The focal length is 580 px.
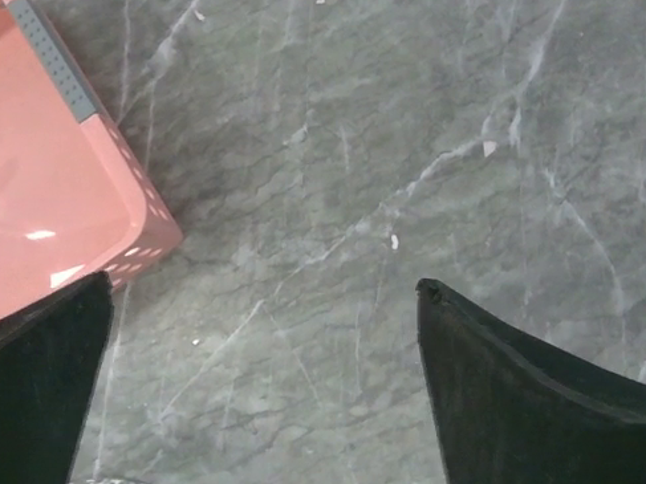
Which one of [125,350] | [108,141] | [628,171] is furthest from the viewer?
[125,350]

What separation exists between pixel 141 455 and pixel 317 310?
13.5 centimetres

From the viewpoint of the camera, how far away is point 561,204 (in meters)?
0.321

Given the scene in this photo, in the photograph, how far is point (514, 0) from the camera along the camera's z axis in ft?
1.092

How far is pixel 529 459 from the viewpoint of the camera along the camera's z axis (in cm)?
8.5

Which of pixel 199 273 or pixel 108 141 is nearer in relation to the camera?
pixel 108 141

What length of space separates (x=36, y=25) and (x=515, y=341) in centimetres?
27.5

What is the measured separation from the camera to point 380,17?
0.341m

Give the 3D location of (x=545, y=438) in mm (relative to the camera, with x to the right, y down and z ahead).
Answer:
(29, 26, 80)

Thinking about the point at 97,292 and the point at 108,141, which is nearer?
the point at 97,292

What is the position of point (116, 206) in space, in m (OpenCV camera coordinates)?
(-0.128, -0.022, 0.347)

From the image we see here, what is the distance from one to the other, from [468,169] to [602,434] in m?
0.274

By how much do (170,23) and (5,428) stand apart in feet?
1.039

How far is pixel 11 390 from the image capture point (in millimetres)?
94

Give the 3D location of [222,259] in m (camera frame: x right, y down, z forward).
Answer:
(-0.061, 0.010, 0.340)

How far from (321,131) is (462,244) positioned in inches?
4.06

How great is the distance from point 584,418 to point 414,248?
0.853 feet

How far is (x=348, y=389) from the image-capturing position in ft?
1.071

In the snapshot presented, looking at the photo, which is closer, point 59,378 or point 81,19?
point 59,378

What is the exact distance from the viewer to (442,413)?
13.0cm

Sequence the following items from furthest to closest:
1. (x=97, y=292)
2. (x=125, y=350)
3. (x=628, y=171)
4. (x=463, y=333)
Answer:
(x=125, y=350) → (x=628, y=171) → (x=97, y=292) → (x=463, y=333)

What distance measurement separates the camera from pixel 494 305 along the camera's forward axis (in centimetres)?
32.1

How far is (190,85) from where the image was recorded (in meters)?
0.351
